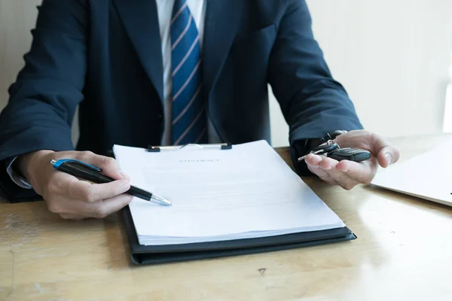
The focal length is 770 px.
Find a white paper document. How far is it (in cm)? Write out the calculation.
Position in the image: (220, 195)
Edge pixels: (132, 183), (342, 222)
Apparent size = sqrt((342 - 132)^2 + (222 - 183)^2) = 214 px
True size: about 22.6 cm
Distance from the camera = focal length * true size / apparent size = 770 * 22.6 / 214 = 81.3 cm
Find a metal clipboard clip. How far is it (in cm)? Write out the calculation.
Position in the image: (181, 147)
Edge pixels: (146, 149), (231, 145)
Apparent size = sqrt((231 - 146)^2 + (149 - 145)^2) = 85 px
True size: about 10.4 cm
Distance from the camera = focal length * true size / apparent size = 770 * 10.4 / 85 = 94.2 cm
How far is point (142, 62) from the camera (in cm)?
109.9
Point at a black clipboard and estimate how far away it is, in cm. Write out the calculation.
Position in the image: (224, 245)
Edge pixels: (126, 232), (355, 238)
Apparent size = sqrt((355 - 126)^2 + (238 - 232)^2) = 229 px
True size: about 21.7 cm
Distance from the camera = focal length * true size / apparent size = 770 * 21.7 / 229 = 73.0 cm
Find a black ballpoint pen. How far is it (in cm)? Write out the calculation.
Position in the image: (102, 178)
Edge pixels: (52, 160), (171, 204)
Apparent size = sqrt((171 - 52)^2 + (204 - 160)^2) = 127 px
True size: about 12.9 cm
Distance from the camera = focal length * true size / apparent size = 770 * 12.9 / 127 = 78.2 cm
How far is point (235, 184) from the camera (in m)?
0.835
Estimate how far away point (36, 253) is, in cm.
72.9
